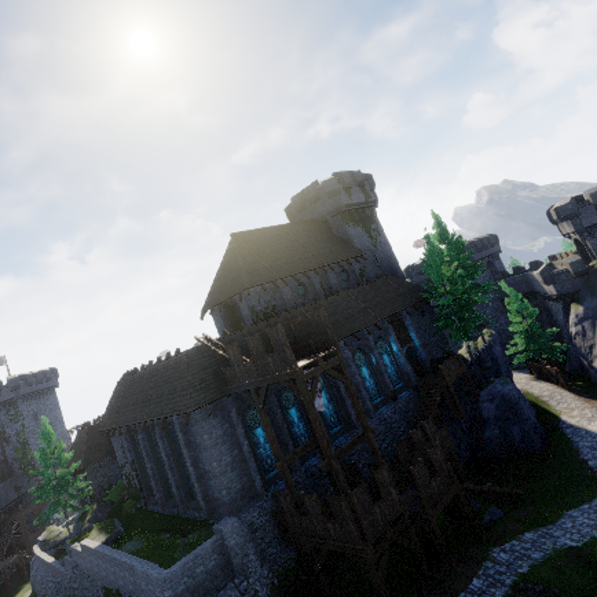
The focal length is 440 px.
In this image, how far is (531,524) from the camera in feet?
91.3

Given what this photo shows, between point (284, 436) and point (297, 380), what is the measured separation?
26.1ft

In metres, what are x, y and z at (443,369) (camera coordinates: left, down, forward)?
(-10.90, 5.18, 36.04)

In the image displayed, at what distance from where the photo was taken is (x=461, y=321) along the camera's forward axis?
39323mm

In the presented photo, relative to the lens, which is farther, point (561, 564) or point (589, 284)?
point (589, 284)

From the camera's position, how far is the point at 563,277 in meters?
51.5

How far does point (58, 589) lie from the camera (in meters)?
36.6

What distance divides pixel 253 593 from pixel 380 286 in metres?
25.9

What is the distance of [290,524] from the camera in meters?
24.7

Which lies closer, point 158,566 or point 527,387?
point 158,566

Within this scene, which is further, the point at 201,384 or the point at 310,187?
the point at 310,187

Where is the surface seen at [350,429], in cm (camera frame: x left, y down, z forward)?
(-336, 887, 3242)

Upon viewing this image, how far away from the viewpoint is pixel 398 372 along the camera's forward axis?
37.8 meters

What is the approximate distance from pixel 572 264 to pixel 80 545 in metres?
51.8

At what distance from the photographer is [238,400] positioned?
27.2m

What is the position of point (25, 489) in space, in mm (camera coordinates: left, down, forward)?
(38754, 26637, 62511)

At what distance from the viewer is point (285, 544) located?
2563 cm

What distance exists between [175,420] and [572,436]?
3167 cm

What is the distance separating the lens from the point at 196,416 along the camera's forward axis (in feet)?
83.0

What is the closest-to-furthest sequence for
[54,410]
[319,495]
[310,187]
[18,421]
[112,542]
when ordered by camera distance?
[319,495], [112,542], [310,187], [18,421], [54,410]

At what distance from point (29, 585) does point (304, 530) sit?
44171mm

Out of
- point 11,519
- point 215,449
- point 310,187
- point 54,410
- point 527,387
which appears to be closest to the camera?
point 215,449

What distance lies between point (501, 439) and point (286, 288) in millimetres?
20338
